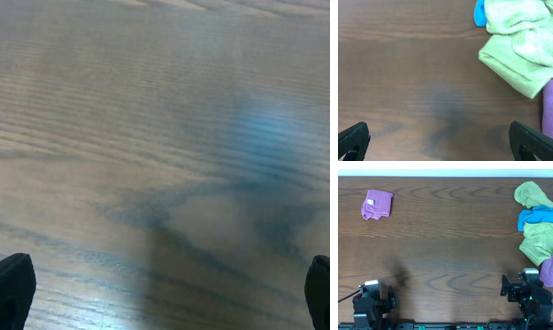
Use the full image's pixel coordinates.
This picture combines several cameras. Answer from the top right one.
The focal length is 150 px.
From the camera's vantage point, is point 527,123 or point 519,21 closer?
point 527,123

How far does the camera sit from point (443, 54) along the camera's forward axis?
28.7cm

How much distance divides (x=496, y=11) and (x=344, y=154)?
1.016ft

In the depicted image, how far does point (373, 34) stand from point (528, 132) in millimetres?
334

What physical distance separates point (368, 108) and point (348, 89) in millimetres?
56

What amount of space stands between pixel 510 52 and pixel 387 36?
0.825ft

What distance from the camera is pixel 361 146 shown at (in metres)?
0.085

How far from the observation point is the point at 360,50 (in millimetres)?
288

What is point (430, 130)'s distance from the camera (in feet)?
0.698

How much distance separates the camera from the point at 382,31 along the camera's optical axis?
1.035 ft

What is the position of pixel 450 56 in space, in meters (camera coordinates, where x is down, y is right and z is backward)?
(-0.048, 0.010, -0.285)

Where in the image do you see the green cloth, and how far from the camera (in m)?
(527, 53), 0.257 m

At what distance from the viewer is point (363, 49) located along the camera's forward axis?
0.947 feet

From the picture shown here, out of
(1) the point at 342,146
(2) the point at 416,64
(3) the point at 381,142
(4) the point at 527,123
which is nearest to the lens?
(1) the point at 342,146

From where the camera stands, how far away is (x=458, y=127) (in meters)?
0.216

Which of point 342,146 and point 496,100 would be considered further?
point 496,100

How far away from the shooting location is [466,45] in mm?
300

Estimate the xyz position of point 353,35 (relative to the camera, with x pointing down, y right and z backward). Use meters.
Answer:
(-0.100, -0.205, -0.308)
